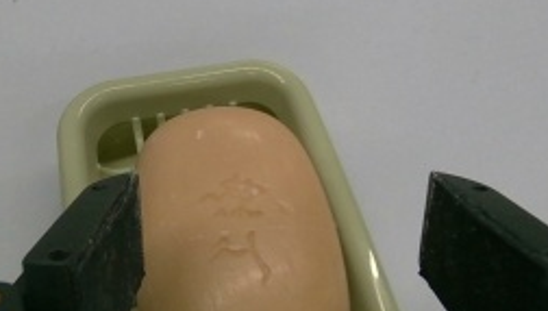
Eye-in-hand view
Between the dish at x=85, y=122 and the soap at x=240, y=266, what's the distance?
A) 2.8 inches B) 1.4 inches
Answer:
A
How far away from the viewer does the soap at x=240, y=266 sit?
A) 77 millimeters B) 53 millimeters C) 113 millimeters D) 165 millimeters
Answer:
C
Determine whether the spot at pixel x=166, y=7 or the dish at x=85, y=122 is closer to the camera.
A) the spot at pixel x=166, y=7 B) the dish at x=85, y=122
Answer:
B
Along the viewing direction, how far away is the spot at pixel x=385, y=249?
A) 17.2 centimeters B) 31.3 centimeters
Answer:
A
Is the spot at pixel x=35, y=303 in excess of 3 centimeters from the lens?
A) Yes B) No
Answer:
A
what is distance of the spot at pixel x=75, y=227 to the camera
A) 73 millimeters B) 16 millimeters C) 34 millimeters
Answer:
A
